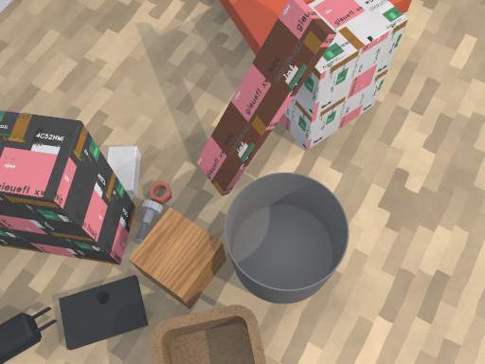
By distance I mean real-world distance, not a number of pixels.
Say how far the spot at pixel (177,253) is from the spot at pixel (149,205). ~77 millimetres
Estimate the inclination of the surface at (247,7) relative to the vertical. ~90 degrees
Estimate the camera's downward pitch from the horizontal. ~66 degrees
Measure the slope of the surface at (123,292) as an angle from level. ~0 degrees
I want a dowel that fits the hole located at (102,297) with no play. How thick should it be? ~12 millimetres
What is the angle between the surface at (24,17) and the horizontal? ~0 degrees
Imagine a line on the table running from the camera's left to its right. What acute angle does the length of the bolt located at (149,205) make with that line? ~73 degrees
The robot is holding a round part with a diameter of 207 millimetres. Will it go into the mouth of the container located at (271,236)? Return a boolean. false
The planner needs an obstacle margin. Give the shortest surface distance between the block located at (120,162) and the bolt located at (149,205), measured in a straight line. ~12 millimetres
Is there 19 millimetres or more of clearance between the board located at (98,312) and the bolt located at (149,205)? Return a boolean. true
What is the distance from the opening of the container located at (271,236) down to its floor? ~68 millimetres
